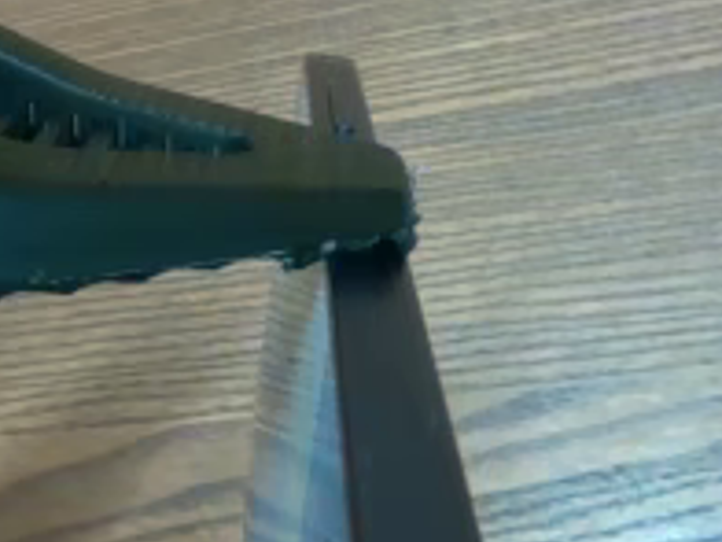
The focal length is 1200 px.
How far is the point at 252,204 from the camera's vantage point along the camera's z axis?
10.2cm

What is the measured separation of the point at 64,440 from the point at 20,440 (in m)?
0.01

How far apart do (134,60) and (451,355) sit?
15.4 cm

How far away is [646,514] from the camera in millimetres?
309

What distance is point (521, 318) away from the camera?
34.0 cm

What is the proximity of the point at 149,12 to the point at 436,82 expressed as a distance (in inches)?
4.17

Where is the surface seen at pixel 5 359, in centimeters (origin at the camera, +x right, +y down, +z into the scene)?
(-11.0, 2.7, 36.0)

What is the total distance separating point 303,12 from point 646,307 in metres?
0.15

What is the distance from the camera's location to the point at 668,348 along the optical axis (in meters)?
0.33

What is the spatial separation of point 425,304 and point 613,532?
0.08 metres

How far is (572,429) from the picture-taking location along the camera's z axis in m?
0.32

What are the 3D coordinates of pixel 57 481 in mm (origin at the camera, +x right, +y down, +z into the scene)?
(-89, 61, 338)

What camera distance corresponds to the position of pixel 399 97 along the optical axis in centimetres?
38.2

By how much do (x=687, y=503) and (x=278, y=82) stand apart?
18.2 cm

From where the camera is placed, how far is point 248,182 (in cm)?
10.3

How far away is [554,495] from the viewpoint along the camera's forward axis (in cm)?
31.5

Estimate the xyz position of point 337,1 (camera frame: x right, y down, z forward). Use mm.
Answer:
(-9, -87, 404)

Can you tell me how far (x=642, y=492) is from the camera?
31.2 centimetres
